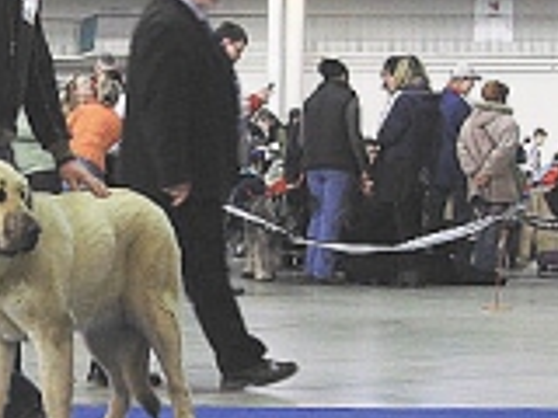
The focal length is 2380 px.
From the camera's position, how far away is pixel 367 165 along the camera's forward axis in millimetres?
17838

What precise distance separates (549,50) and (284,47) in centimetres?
672

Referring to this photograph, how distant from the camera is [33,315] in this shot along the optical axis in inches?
241

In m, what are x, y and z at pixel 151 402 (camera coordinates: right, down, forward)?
(-0.37, 0.56, 6.92)

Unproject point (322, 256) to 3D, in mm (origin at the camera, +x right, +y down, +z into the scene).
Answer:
(326, 357, 18205)

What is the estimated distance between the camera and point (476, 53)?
48.1m

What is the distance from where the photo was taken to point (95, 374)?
29.5 feet

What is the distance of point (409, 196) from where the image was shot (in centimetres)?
1801

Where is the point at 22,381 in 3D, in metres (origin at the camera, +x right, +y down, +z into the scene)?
(-0.74, 0.50, 6.88)

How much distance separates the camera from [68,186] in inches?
281

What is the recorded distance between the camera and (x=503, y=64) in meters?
48.1

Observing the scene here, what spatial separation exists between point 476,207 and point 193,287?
981 centimetres

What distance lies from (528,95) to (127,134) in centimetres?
3997

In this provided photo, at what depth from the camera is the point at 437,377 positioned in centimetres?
962

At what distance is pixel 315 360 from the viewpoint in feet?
34.2
